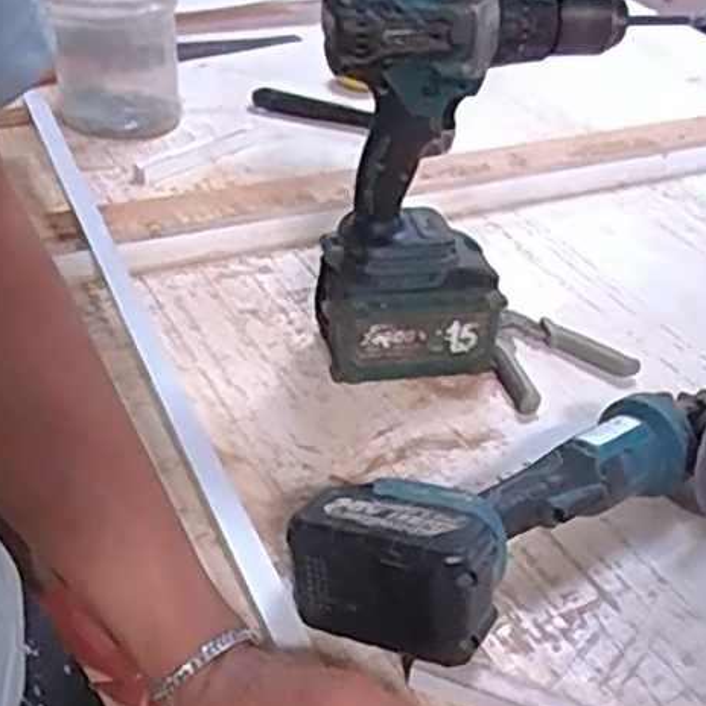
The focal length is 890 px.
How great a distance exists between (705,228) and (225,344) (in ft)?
1.920

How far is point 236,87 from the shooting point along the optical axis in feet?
4.614

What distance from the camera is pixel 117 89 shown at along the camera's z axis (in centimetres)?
114.6

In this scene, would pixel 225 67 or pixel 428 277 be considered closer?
pixel 428 277

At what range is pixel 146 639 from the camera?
1.311 ft

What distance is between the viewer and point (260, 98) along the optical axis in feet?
4.057

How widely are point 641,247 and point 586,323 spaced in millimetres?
195

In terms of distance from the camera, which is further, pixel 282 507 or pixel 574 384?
pixel 574 384

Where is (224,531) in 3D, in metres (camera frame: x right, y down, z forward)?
(-0.078, 0.111, 0.542)

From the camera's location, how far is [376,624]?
0.479 metres

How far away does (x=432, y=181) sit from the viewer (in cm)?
103.6

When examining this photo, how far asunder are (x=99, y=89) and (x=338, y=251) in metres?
0.590

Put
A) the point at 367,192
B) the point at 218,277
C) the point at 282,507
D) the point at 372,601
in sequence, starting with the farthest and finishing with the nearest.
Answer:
1. the point at 218,277
2. the point at 367,192
3. the point at 282,507
4. the point at 372,601

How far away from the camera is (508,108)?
131.9cm

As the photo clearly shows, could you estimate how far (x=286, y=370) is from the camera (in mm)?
735

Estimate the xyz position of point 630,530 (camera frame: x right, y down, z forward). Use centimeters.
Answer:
(19.2, 12.2, 59.4)

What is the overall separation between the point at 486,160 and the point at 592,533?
622mm

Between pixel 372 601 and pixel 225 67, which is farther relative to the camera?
pixel 225 67

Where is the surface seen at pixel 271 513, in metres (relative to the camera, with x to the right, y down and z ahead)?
(-0.054, 0.110, 0.593)

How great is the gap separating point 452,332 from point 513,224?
30.9cm

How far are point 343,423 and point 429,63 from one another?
25.5 cm

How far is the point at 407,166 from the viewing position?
0.652 meters

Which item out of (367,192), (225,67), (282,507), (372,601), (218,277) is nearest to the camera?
(372,601)
